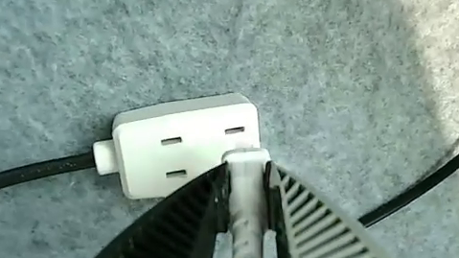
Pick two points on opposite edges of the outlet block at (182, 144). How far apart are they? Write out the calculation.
True span ~ 5.7 cm
Opposite edges: (96, 164), (258, 128)
Span in the image = sqrt((258 - 96)**2 + (164 - 128)**2) = 166 px
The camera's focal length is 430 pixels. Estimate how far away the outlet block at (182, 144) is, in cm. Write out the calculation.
Depth = focal length * true span / span in the image = 430 * 5.7 / 166 = 14.8 cm
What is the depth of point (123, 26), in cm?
14.5
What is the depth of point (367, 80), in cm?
18.2
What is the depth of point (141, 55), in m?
0.150
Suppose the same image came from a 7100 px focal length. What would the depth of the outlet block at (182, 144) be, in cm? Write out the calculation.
Depth = focal length * true span / span in the image = 7100 * 5.7 / 166 = 243.8 cm
